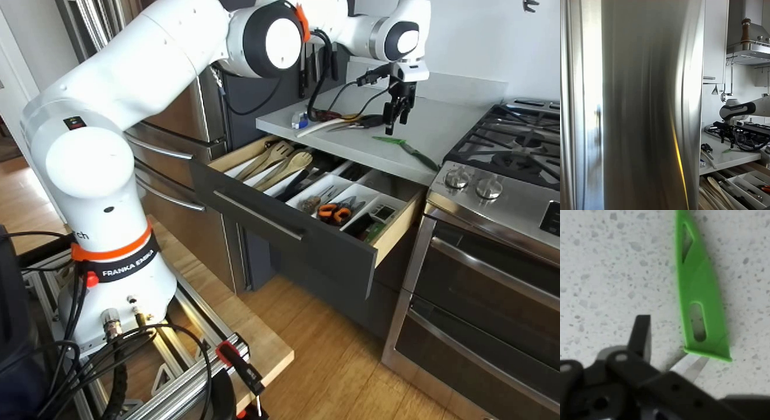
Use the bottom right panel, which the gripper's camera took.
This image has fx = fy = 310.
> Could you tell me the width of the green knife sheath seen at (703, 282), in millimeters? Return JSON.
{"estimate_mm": 24}
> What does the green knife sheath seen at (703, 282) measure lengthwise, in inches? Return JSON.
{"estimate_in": 3.5}
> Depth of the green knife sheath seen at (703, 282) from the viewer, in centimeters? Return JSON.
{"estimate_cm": 18.2}
